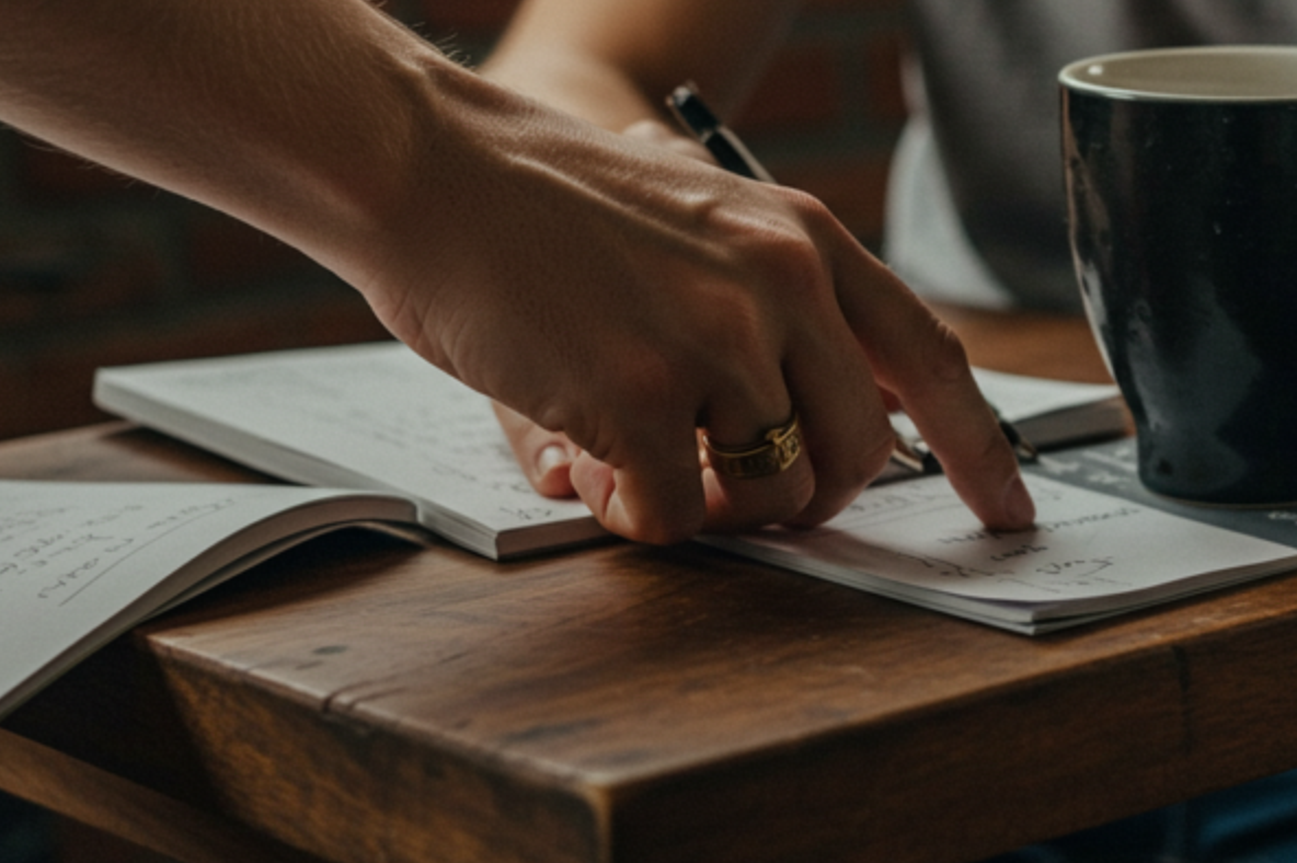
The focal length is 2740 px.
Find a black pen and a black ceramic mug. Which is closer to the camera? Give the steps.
Black pen: pixel (748, 165), depth ≈ 73.5 cm
Black ceramic mug: pixel (1249, 250), depth ≈ 62.7 cm
Compare the depths: 62.7 < 73.5
Closer: black ceramic mug
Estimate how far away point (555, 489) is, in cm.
66.6
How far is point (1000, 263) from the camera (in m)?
1.084
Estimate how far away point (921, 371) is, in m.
0.638
